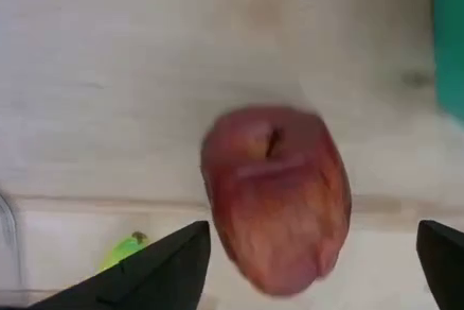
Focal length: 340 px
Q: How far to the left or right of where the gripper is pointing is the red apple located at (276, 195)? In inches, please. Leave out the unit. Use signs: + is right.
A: -0.5
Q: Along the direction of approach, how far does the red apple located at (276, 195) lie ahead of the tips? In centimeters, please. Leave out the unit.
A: 1.1
